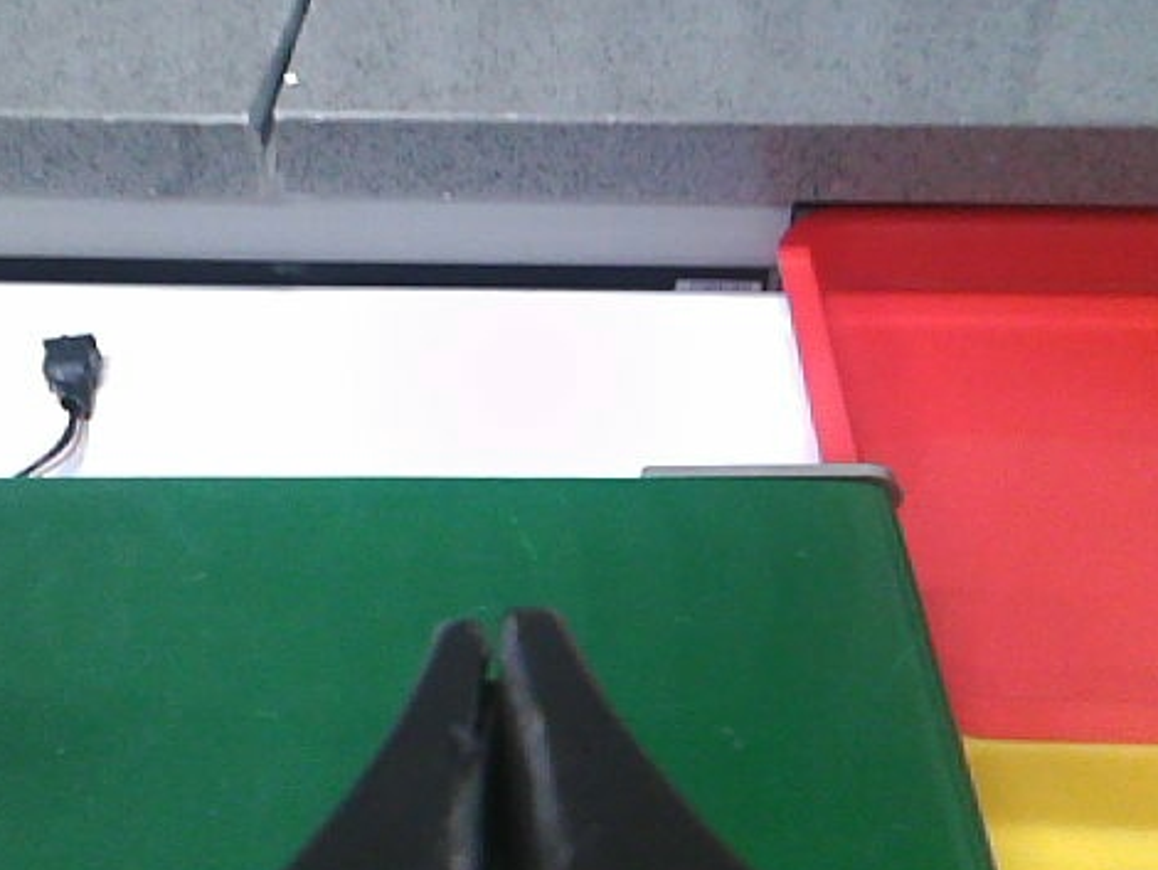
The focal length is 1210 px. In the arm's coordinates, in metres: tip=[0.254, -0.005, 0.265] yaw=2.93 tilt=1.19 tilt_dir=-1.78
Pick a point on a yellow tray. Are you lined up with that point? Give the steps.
Yellow tray: at (1141, 853)
Where the gripper would land if it went straight down: below the picture
Error right in the picture ≈ 0.182 m
Error up in the picture ≈ 0.108 m
Picture right, in the arm's axes = (cos(yaw), sin(yaw)) = (cos(2.93), sin(2.93)) = (-0.978, 0.210)
Picture up, in the arm's axes = (-sin(yaw), cos(yaw)) = (-0.210, -0.978)
Move = error right · picture right + error up · picture up = 0.182 · (-0.978, 0.210) + 0.108 · (-0.210, -0.978) = (-0.201, -0.067) m
Target = tip + move = (0.254, -0.005) + (-0.201, -0.067) = (0.053, -0.072) m
Length of the move = √((-0.201)² + (-0.067)²) = 0.212 m
Lined up (within 0.02 m)? 0.212 ≥ 0.02, so no
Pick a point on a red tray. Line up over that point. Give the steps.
Red tray: at (1065, 378)
Where the gripper would land if it went straight down: below the picture
Error right in the picture ≈ 0.226 m
Error up in the picture ≈ 0.304 m
Picture right, in the arm's axes = (cos(yaw), sin(yaw)) = (cos(2.93), sin(2.93)) = (-0.978, 0.210)
Picture up, in the arm's axes = (-sin(yaw), cos(yaw)) = (-0.210, -0.978)
Move = error right · picture right + error up · picture up = 0.226 · (-0.978, 0.210) + 0.304 · (-0.210, -0.978) = (-0.285, -0.250) m
Target = tip + move = (0.254, -0.005) + (-0.285, -0.250) = (-0.031, -0.255) m
Length of the move = √((-0.285)² + (-0.250)²) = 0.379 m
Lined up before moving (within 0.02 m)? 0.379 ≥ 0.02, so no
